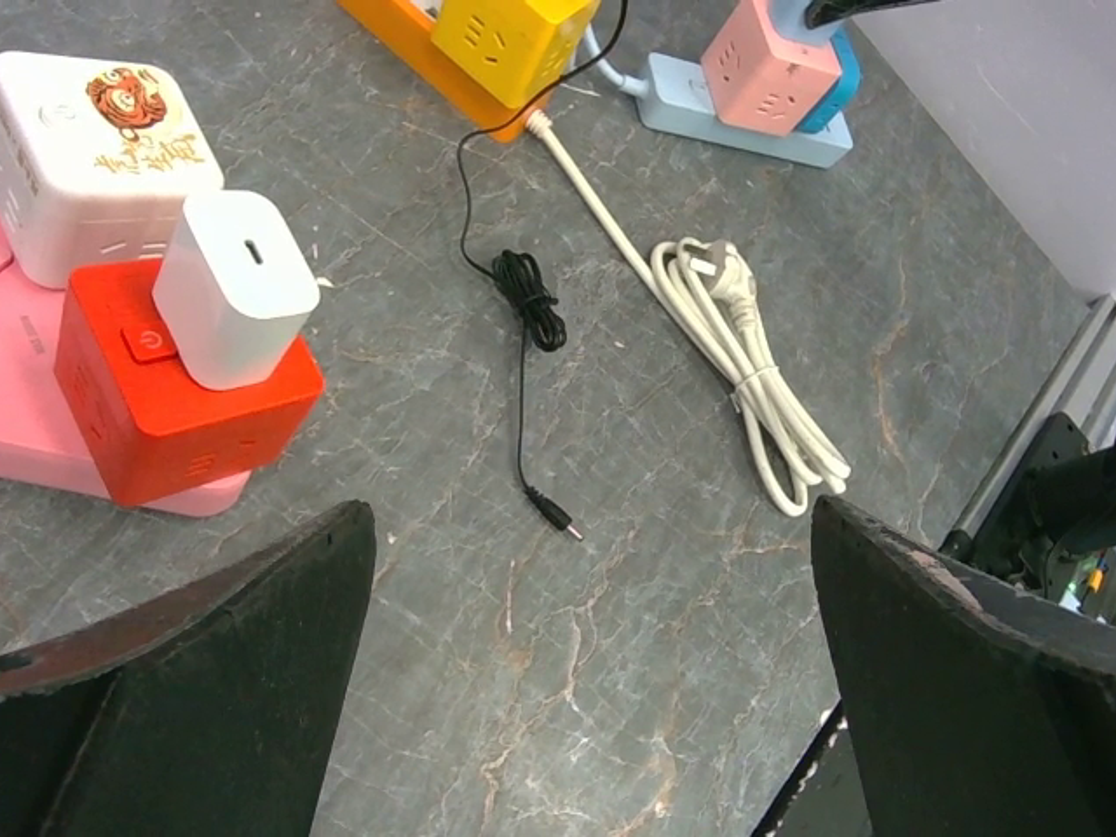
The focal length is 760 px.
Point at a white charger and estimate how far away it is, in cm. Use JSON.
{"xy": [236, 292], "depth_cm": 20.1}
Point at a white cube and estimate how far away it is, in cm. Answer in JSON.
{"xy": [91, 149], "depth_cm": 23.9}
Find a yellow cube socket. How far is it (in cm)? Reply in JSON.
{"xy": [508, 39], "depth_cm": 38.0}
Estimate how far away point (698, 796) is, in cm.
34.6
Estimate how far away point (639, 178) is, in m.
0.48
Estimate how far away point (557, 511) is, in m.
0.36
